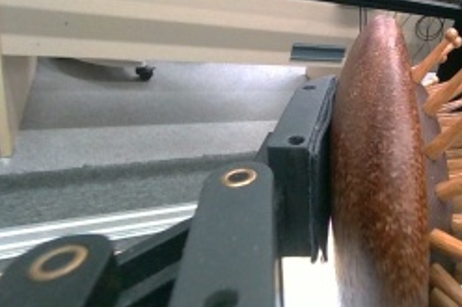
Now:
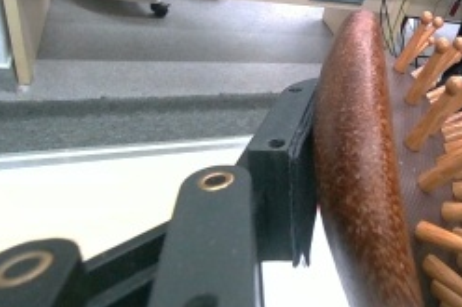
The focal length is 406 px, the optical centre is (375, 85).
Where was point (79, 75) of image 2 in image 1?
[62, 144]
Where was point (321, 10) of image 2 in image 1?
[303, 68]
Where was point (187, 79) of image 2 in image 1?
[170, 142]
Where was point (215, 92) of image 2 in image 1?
[198, 153]
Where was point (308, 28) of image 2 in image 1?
[291, 84]
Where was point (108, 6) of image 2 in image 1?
[94, 72]
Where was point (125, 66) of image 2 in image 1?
[109, 132]
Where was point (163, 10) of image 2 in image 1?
[148, 73]
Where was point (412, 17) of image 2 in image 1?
hidden
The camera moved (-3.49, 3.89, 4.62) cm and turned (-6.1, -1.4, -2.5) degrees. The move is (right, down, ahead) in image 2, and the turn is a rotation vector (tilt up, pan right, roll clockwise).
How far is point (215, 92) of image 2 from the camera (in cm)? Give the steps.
Same point in image 1: (198, 153)
Lens distortion: small
With the camera's turn undone = (198, 153) rotated by (6.1, 1.4, 2.5) degrees = (210, 101)
Parallax in y = 101 - 92 = 9 px, too small to triangulate
Estimated depth ≈ 136.0 cm
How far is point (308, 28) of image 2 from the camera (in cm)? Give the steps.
Same point in image 1: (291, 84)
Lens distortion: small
With the camera's turn undone = (291, 84) rotated by (6.1, 1.4, 2.5) degrees = (302, 37)
Parallax in y = 37 - 28 = 9 px, too small to triangulate
Estimated depth ≈ 195.0 cm
